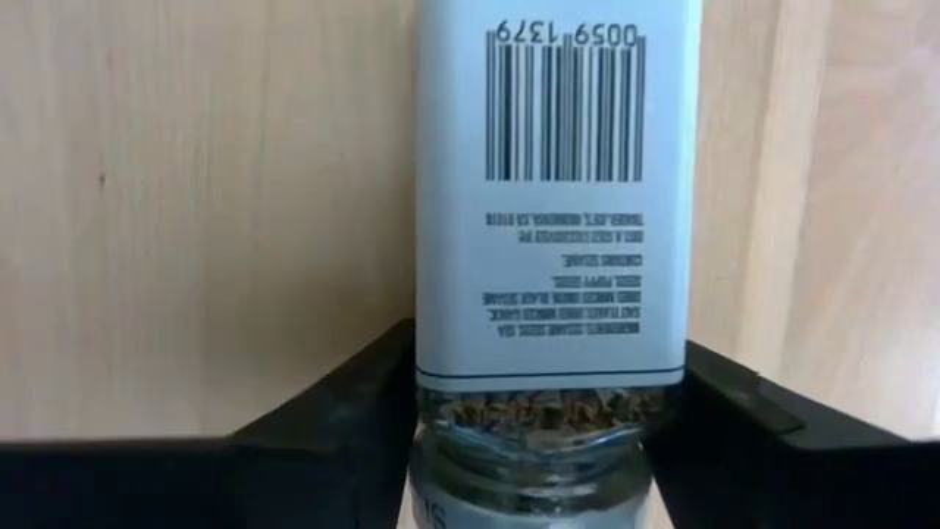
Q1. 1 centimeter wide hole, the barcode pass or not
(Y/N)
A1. N

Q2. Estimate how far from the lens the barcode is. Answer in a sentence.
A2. Seen from the camera, the barcode lies at a depth of 6.6 centimeters.

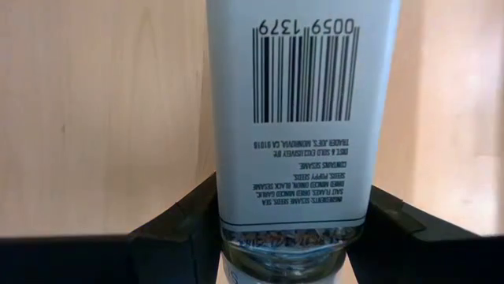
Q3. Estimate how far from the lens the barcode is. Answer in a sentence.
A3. Seen from the camera, the barcode lies at a depth of 5.8 centimeters.

